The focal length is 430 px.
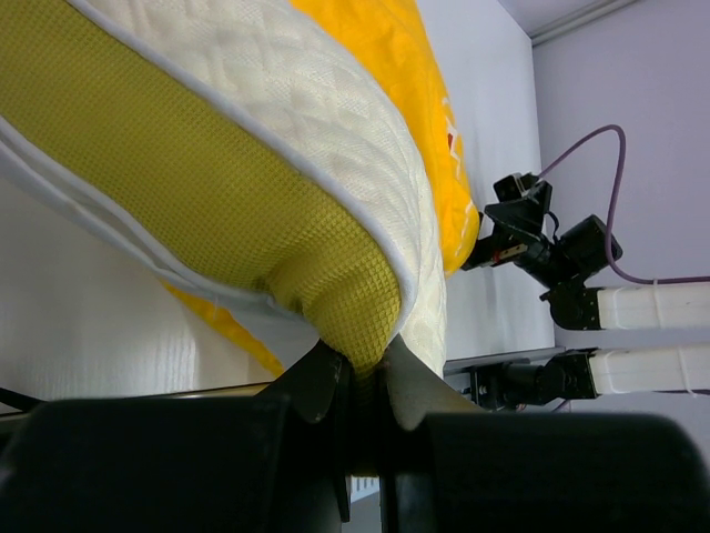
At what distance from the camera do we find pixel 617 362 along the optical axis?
0.570 m

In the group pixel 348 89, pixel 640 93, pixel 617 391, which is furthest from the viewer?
pixel 640 93

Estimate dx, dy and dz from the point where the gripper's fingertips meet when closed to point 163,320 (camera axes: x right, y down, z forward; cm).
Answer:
(-15.1, 2.1, 17.9)

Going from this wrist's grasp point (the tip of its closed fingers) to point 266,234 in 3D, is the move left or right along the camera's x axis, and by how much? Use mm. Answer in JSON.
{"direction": "left", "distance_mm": 25}

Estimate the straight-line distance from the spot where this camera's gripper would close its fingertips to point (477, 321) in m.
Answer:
0.566

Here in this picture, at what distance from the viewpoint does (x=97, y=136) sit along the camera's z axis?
0.349 feet

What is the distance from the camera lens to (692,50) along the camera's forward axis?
32.23 inches

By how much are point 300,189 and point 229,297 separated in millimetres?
40

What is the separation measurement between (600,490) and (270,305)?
0.350 feet

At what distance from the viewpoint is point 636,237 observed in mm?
855

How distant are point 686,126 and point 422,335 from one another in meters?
0.937

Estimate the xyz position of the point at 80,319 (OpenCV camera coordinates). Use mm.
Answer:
(-189, 35, 289)

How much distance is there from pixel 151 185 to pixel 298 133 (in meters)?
0.041

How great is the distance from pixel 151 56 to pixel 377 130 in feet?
0.230

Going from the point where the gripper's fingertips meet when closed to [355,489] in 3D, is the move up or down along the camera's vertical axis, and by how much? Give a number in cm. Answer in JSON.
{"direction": "down", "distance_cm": 21.6}

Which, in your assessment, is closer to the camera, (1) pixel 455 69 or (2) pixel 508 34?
(1) pixel 455 69

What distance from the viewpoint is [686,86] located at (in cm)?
82.1

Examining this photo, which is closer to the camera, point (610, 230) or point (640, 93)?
point (610, 230)

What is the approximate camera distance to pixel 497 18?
87.4cm

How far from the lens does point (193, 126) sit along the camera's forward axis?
109mm

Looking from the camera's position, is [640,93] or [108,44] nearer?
[108,44]

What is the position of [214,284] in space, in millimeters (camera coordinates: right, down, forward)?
(-41, 5, 122)

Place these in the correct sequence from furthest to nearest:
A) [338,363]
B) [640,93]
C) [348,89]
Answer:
1. [640,93]
2. [348,89]
3. [338,363]

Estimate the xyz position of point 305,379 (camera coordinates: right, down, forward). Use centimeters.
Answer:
(-1.1, 2.3, 8.9)

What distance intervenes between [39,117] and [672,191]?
0.989 metres

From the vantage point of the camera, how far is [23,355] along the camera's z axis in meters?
0.265

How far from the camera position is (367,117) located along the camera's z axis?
0.474 ft
